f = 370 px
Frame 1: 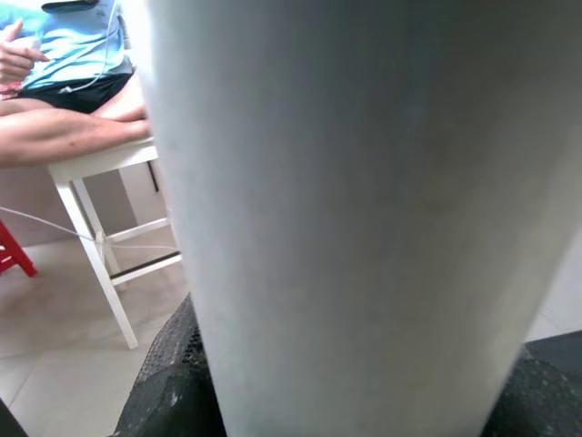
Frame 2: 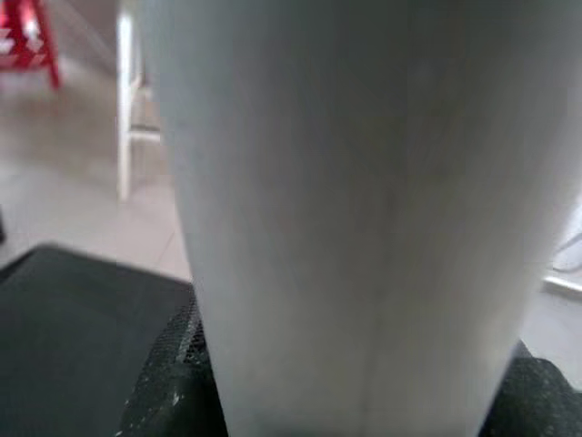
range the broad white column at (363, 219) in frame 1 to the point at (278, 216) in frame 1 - 0.4 inches
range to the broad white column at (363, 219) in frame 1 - 1.8 inches
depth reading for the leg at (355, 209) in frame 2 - 1.7 inches
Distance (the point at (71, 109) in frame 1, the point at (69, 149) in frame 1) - 5.4 inches
